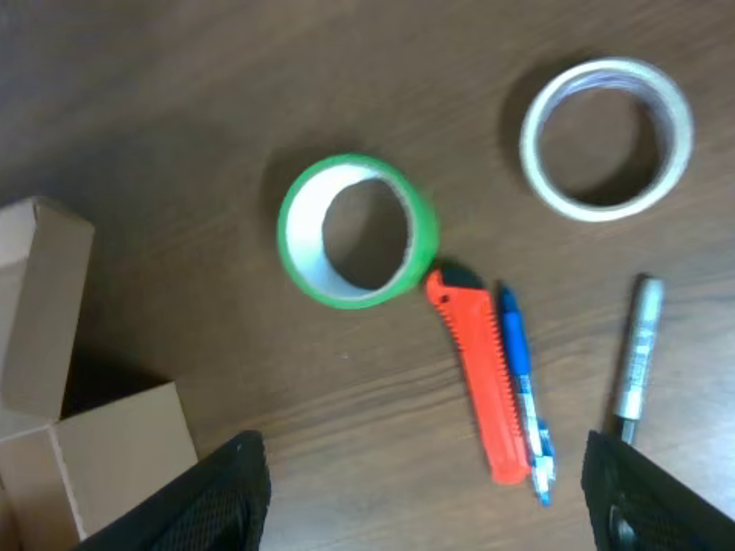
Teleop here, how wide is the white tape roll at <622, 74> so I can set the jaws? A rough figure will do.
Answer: 0.10 metres
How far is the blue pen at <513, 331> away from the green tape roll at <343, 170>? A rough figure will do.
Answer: 0.14 metres
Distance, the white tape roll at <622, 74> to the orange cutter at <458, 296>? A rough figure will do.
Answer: 0.16 metres
